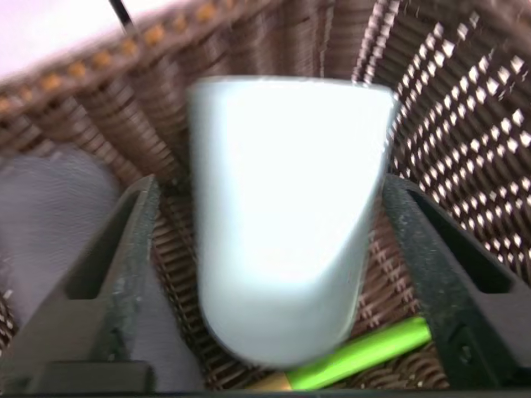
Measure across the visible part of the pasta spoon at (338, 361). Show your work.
Real size ≈ 1.3 cm
Endpoints: (334, 352), (345, 378)
Size in the image = sqrt((345 - 334)^2 + (378 - 352)^2) = 28 px
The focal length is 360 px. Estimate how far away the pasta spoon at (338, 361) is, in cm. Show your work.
Distance = focal length * real size / size in the image = 360 * 1.3 / 28 = 16.7 cm
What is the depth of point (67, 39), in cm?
12.8
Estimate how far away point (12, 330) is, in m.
0.196
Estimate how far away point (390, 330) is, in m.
0.170
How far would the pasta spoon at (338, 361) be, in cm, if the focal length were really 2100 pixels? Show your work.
Distance = focal length * real size / size in the image = 2100 * 1.3 / 28 = 97.5 cm
